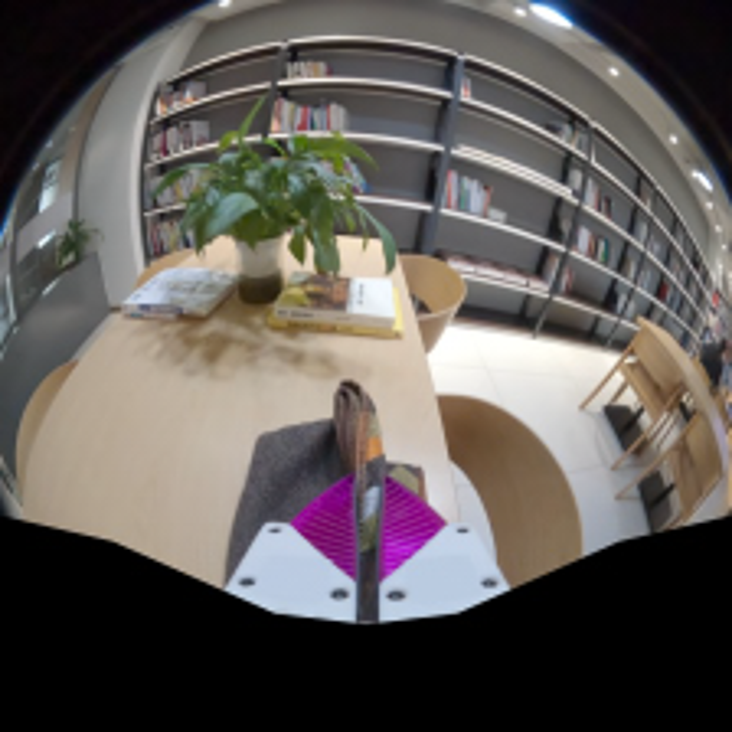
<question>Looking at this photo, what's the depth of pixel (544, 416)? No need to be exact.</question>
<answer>That's 143 cm.</answer>
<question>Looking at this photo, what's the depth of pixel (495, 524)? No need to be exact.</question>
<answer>That's 39 cm.</answer>
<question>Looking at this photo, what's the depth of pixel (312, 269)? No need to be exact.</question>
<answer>That's 67 cm.</answer>
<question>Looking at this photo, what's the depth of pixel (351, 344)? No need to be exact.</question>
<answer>That's 46 cm.</answer>
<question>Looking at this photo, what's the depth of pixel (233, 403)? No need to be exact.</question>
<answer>That's 34 cm.</answer>
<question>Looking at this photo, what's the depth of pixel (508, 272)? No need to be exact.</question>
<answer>That's 185 cm.</answer>
